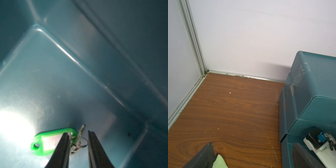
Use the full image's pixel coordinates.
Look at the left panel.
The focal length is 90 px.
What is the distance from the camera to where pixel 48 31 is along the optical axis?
0.10m

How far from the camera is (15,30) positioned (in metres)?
0.08

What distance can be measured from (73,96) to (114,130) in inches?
2.98

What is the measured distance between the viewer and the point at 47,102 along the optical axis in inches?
4.14

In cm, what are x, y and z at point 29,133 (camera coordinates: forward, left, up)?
(10.0, 6.2, -5.3)

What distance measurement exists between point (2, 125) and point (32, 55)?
0.08 m

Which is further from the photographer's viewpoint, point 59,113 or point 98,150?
point 59,113

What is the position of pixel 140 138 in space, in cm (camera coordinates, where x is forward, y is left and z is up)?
(14.6, -8.0, -7.4)

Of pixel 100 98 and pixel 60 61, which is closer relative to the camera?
pixel 60 61

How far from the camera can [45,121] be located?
0.11m

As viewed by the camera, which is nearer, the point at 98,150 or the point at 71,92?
the point at 98,150

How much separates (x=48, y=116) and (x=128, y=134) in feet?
0.39

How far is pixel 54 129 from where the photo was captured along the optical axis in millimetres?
110

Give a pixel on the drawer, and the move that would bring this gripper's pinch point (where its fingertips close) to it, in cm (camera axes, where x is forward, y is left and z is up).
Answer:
(38, 69), offset (0.4, 4.0, 6.5)

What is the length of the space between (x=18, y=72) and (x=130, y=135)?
0.554 ft

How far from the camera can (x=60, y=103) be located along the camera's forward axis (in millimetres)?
111

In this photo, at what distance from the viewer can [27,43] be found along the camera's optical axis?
93 mm

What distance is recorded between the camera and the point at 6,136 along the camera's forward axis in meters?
0.09
